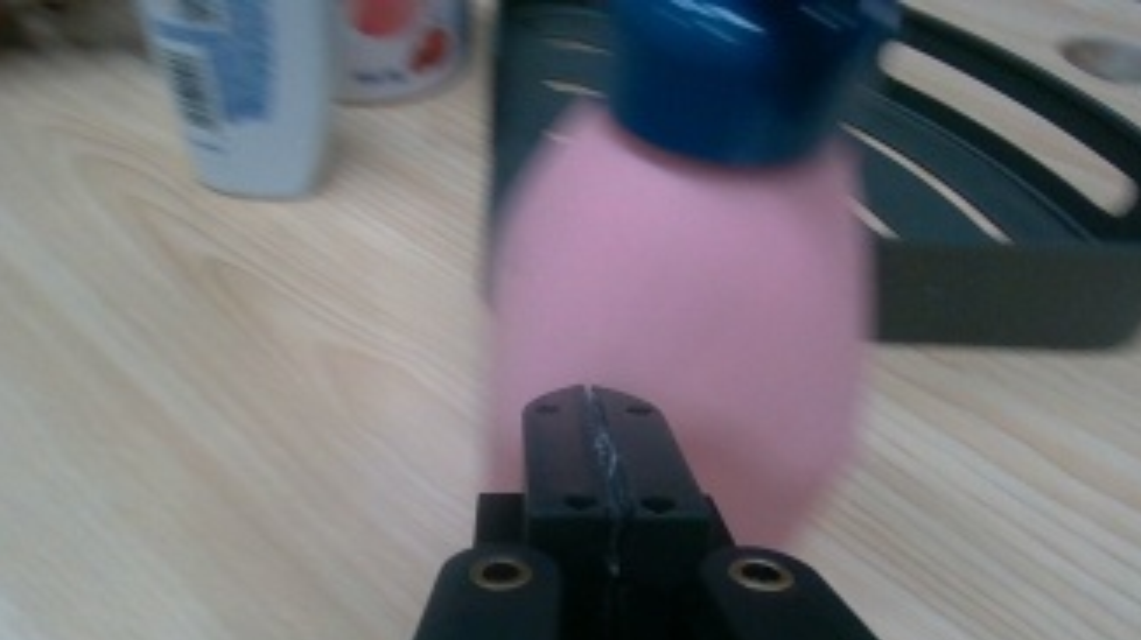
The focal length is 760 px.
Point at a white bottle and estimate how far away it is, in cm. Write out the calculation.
Location: (246, 50)
Endpoints: (176, 99), (330, 99)
Size in pixels = 330 - 176 = 154 px
Real size: about 5.0 cm
Depth = focal length * real size / size in pixels = 760 * 5.0 / 154 = 24.7 cm
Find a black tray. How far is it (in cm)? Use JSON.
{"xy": [1065, 288], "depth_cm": 22.1}
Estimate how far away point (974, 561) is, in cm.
19.1
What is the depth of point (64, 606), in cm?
17.6
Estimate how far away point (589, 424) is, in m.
0.100
